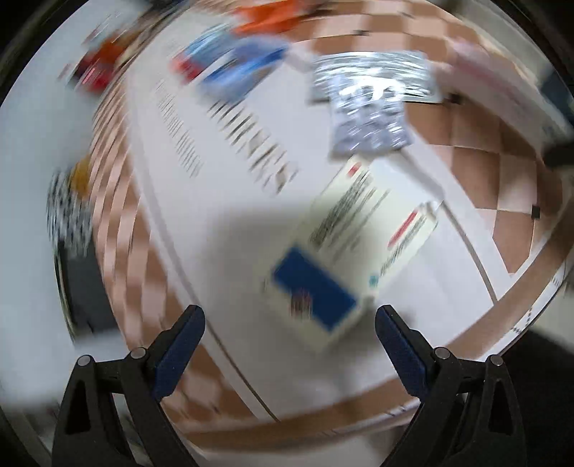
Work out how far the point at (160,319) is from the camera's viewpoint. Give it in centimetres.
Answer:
20.5 centimetres
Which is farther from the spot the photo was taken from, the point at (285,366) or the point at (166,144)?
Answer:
the point at (166,144)
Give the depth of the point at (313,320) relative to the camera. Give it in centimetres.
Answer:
14.7 centimetres
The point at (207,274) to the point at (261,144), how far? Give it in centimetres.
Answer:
11.8 centimetres
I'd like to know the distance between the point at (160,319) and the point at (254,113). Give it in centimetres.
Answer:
23.1 centimetres
